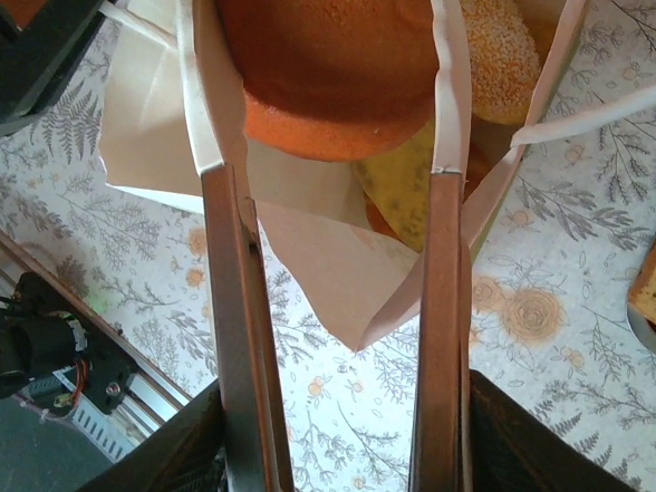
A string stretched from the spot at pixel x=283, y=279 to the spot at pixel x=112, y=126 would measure 11.4 inches.
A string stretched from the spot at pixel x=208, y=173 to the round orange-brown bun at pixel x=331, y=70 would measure 2.1 inches.
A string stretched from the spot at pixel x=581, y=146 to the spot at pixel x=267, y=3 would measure 11.8 inches.
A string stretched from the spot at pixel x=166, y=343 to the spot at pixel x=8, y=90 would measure 14.9 inches.
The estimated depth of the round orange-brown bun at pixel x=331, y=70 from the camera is 4.8 inches.
